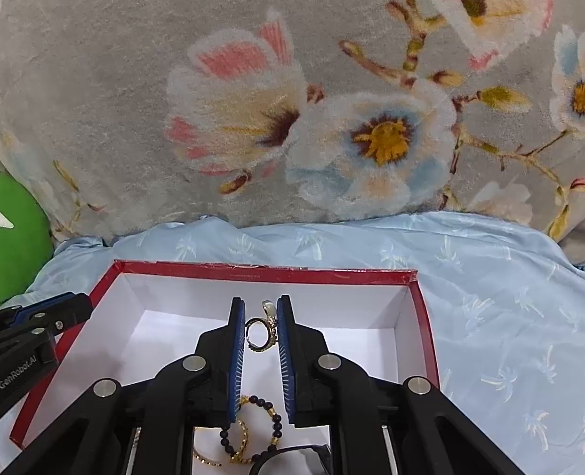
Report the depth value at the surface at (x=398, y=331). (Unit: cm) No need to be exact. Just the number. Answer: 28
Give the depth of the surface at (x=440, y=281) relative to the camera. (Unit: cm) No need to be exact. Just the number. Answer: 31
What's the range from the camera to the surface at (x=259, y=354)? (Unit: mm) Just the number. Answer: 295
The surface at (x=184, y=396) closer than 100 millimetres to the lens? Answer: yes
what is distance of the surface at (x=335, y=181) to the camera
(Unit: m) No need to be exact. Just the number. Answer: 0.36
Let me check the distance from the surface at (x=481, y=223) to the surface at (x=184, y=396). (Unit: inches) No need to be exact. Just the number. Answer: 17
